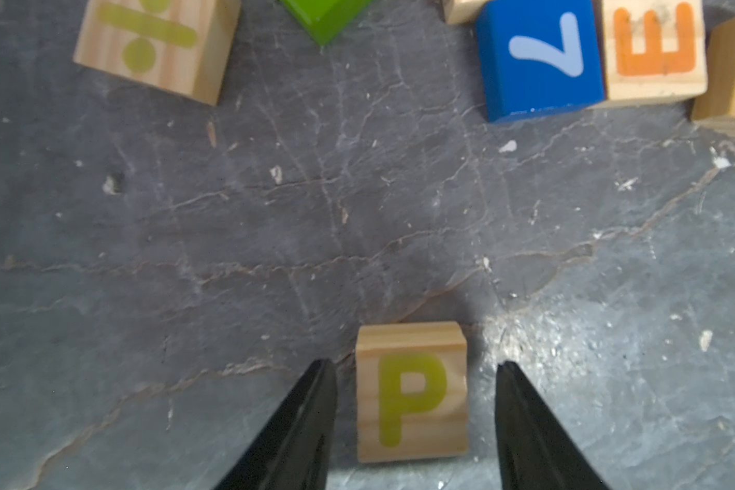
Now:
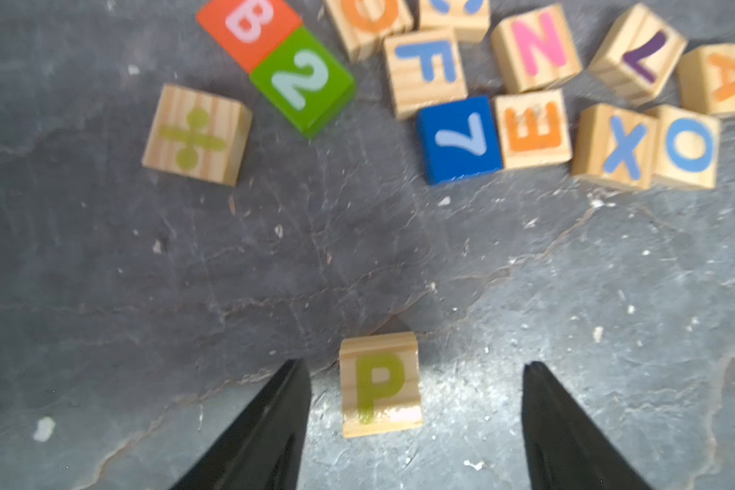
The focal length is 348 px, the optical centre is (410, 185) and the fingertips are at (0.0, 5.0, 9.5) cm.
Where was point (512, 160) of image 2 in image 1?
[619, 88]
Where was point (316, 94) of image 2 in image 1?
out of view
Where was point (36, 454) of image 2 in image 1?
out of view
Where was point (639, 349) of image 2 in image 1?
out of view
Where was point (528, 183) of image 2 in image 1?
[627, 128]
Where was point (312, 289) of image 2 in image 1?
[320, 256]
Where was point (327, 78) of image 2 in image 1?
out of view
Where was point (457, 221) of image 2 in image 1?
[524, 176]
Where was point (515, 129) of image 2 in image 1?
[628, 41]
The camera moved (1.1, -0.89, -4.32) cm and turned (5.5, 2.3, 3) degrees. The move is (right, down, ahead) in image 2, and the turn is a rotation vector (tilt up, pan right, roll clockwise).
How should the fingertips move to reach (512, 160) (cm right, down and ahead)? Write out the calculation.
In image 1: (619, 88)
Lens distortion: small
Corrected for the turn = (619, 88) rotated by (-5.5, -2.3, -3) degrees = (592, 115)
Disparity in x = 592 - 512 = 80 px
Pixels from centre = 592 - 410 = 182 px
Depth = (focal length * move right - pixels from centre * move ahead) / disparity = (348 * 1.1 - 182 * (-4.32)) / 80 = (382.8 - (-786.24)) / 80 = 1169.04 / 80 = 14.6 cm
Right of the camera = (x - centre x) * depth / focal length = (512 - 410) * 14.6 / 348 = 4.3 cm
Down from the camera = (y - centre y) * depth / focal length = (160 - 185) * 14.6 / 348 = -1.0 cm
Offset = (right, down, depth) - fingertips = (4.3, -1.0, 14.6) - (0.0, 5.0, 9.5) = (4.3, -6.0, 5.1) cm
Between the fingers? no
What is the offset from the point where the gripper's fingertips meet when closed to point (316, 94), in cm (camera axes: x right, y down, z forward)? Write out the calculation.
In image 1: out of view, so can't triangulate
Estimated depth ~ 13.5 cm
Right of the camera ~ -3.7 cm
Down from the camera ~ -3.3 cm
Offset = (right, down, depth) - fingertips = (-3.7, -3.3, 13.5) - (0.0, 5.0, 9.5) = (-3.7, -8.3, 4.0) cm
Between the fingers? no
